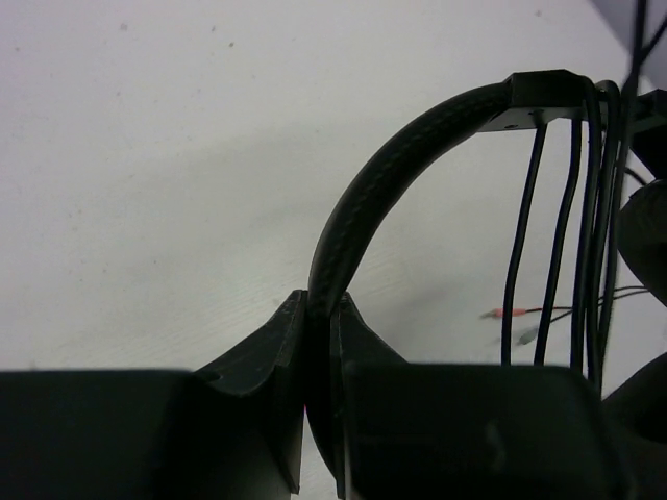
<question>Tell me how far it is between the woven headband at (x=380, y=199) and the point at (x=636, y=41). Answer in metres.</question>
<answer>approximately 0.70 m</answer>
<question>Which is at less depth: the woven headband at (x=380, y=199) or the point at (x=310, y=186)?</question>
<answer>the woven headband at (x=380, y=199)</answer>
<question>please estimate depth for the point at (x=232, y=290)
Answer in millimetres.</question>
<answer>approximately 353 mm</answer>
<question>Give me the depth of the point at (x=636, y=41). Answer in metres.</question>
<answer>approximately 0.59 m</answer>
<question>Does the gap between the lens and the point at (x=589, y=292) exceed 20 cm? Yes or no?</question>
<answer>no</answer>
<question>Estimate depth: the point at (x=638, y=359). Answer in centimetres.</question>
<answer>approximately 41 cm</answer>
